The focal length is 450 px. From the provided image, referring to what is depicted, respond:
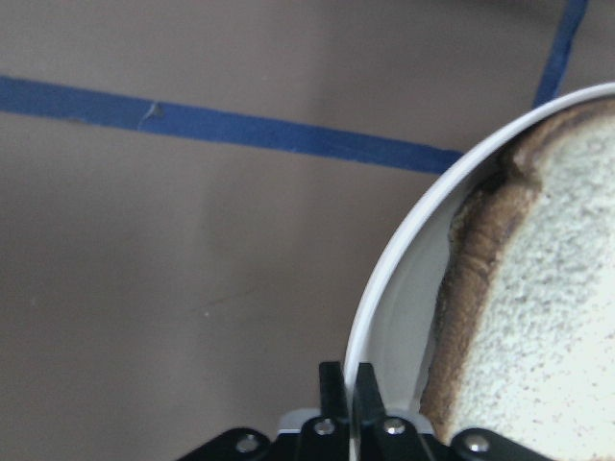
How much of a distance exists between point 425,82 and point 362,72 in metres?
0.027

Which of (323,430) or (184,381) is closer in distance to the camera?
(323,430)

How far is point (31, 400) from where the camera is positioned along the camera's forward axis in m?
0.173

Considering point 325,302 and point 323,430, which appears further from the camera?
point 325,302

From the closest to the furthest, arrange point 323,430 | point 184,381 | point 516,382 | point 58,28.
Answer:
1. point 323,430
2. point 58,28
3. point 516,382
4. point 184,381

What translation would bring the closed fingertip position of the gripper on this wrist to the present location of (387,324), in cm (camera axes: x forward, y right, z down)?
(1.7, 1.8, -2.1)

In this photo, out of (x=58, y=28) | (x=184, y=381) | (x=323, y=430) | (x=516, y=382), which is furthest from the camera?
(x=184, y=381)

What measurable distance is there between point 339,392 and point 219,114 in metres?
0.103

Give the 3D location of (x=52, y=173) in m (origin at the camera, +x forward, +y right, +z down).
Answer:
(0.152, -0.088, -0.020)

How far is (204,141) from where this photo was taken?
0.532 feet

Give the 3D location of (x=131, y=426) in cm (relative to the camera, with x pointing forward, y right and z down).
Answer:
(18.8, -7.6, 8.2)

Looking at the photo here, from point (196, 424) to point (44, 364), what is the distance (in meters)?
0.067

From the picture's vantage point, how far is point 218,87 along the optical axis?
15.8 cm

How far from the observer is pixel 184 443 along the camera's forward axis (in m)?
0.198

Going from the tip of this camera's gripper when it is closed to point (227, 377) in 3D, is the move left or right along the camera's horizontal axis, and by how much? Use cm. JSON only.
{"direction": "left", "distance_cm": 4.8}

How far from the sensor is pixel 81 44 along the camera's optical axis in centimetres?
14.3

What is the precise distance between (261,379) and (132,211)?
0.092 meters

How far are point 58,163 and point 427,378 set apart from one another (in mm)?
157

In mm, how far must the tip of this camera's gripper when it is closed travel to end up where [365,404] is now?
34

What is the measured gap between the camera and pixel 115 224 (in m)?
0.162

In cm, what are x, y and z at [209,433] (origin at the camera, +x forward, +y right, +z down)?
(19.9, -4.5, 9.0)

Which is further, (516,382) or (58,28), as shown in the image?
(516,382)

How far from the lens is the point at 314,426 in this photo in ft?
0.372

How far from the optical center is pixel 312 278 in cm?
19.0

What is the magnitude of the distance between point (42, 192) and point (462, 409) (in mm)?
171

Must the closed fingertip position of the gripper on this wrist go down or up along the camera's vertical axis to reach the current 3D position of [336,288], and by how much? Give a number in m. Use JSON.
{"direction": "up", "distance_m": 0.033}

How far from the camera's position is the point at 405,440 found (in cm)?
10.8
